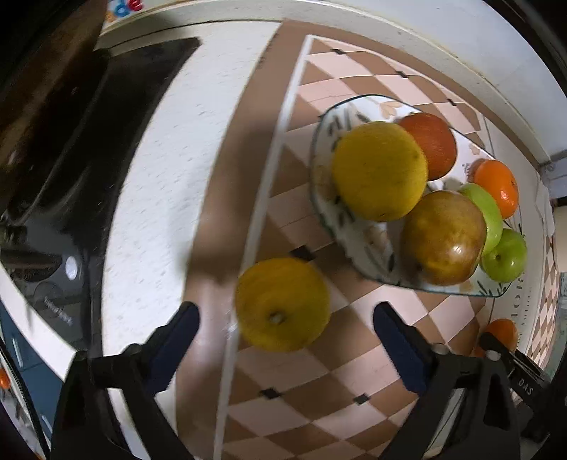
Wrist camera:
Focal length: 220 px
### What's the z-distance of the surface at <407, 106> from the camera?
14.6 cm

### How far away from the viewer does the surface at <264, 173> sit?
16.3 cm

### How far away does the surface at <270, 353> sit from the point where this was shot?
15.2 cm

